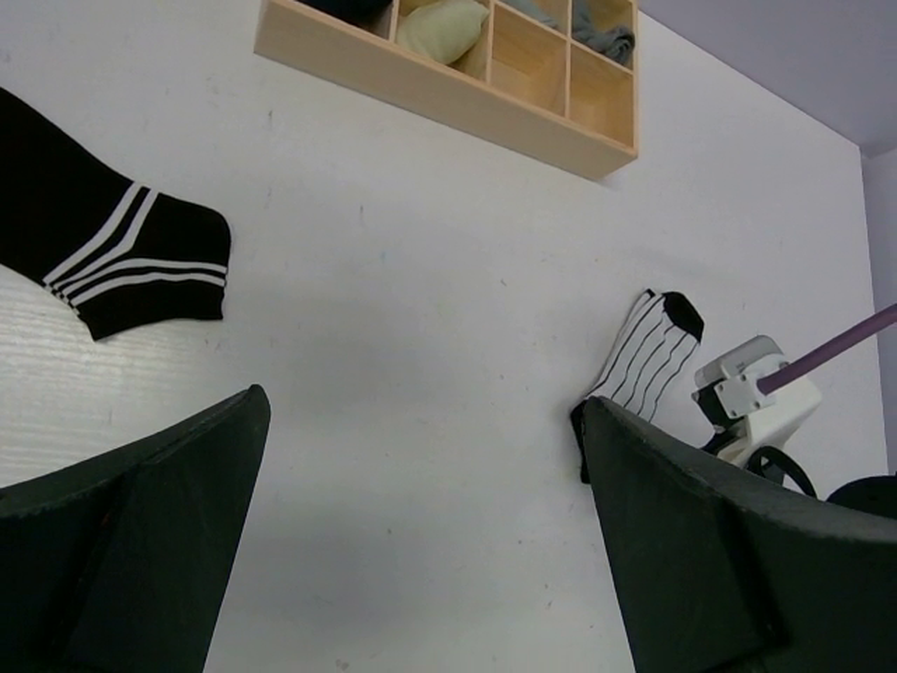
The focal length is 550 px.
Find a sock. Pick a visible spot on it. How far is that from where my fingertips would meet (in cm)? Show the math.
Where the fingertips would meet: pixel (424, 405), depth ≈ 14.9 cm
Sock: pixel (132, 255), depth ≈ 31.7 cm
Ahead = object depth − fingertip depth = 31.7 − 14.9 = 16.8 cm
Right of the fingertips ≈ -17.7 cm
Down from the fingertips ≈ -6.7 cm
Distance = √(ahead² + right² + down²) = √(16.8² + (-17.7)² + (-6.7)²) = 25.3 cm
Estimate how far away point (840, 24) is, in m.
0.577
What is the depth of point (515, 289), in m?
0.450
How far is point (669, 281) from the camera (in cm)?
54.3
